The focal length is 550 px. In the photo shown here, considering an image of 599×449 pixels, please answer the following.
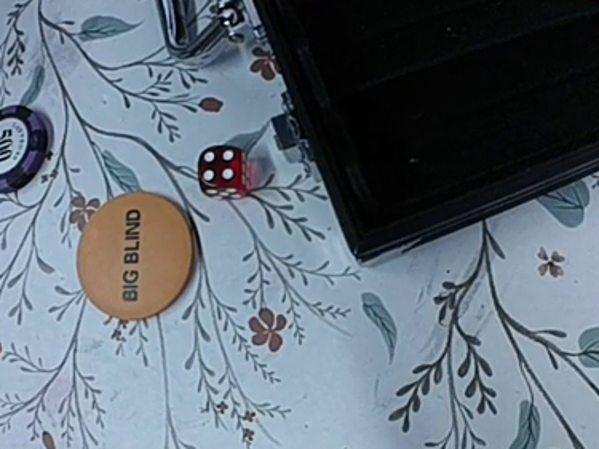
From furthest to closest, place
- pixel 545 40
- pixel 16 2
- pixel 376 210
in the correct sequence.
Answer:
pixel 16 2, pixel 545 40, pixel 376 210

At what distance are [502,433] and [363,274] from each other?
74 millimetres

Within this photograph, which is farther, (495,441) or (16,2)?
(16,2)

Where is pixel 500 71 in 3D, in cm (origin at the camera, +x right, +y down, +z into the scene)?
(7.3, -5.6, 18.4)

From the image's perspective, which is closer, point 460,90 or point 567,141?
point 567,141

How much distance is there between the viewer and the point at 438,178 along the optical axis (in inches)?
7.22

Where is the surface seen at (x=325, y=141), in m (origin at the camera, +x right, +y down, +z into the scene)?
(0.008, -0.026, 0.166)

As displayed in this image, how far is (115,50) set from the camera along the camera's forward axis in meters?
0.226

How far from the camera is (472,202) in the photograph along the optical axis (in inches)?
6.12

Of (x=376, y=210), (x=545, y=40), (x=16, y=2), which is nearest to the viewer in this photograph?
(x=376, y=210)

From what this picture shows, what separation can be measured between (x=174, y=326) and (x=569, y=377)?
0.141 metres

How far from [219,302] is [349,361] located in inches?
1.97

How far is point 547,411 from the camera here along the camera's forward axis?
166mm

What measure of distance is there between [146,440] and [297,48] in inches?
5.80

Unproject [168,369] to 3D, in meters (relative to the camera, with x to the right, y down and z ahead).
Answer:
(-0.047, 0.052, 0.188)

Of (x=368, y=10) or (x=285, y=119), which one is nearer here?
(x=285, y=119)

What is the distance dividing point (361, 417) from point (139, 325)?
0.086 m

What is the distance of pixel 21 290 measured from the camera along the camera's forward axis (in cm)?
20.4

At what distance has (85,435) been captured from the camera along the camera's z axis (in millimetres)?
186

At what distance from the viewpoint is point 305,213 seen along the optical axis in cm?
19.5

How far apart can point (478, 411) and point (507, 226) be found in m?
0.066

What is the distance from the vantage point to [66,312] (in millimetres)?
199

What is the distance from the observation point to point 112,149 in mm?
213
